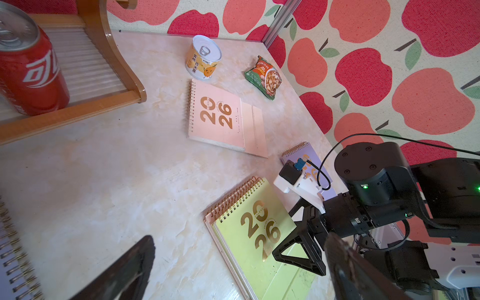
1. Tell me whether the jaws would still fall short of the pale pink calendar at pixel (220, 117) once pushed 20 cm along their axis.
Yes
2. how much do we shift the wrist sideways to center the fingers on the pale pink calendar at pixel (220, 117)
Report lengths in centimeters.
3.8 cm to the left
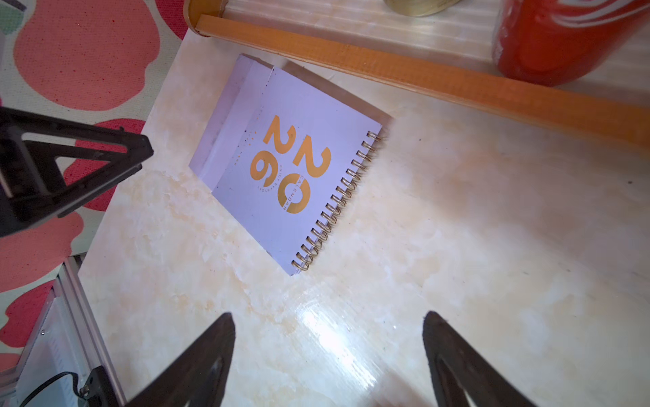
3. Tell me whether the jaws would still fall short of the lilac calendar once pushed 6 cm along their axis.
Yes
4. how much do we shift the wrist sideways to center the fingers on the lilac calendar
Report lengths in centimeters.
3.4 cm to the left
